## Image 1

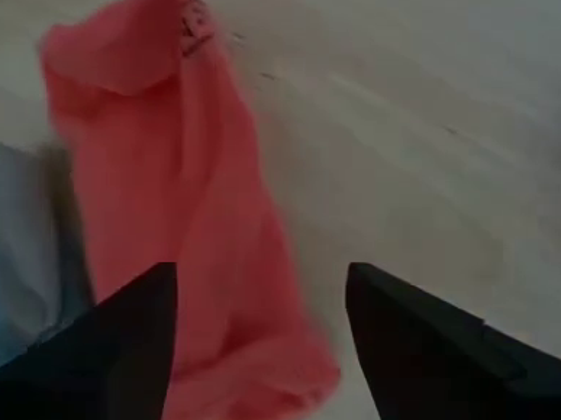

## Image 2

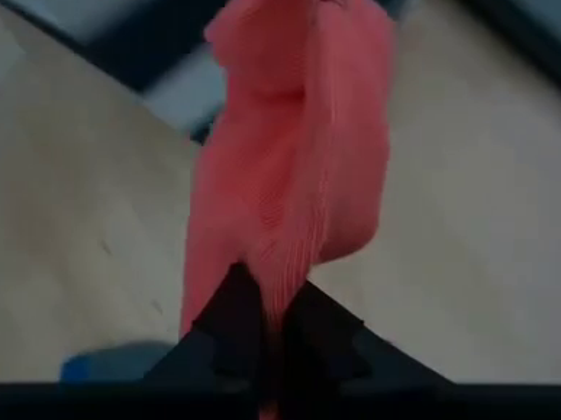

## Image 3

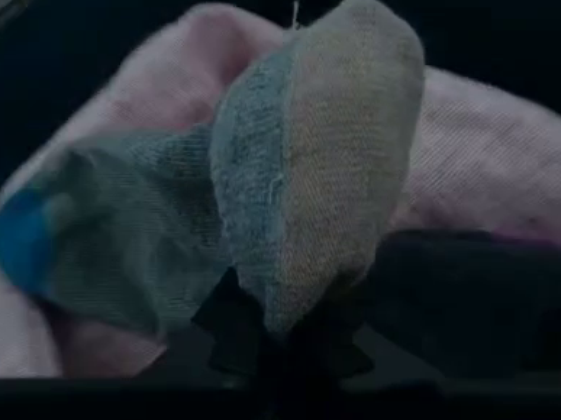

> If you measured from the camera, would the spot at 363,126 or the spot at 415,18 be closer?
The spot at 363,126 is closer.
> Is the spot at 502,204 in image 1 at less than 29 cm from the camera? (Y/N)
Y
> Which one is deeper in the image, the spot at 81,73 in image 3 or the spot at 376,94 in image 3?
The spot at 81,73 in image 3 is the more distant one.
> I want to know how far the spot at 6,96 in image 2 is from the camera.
Estimated at 38.9 cm.
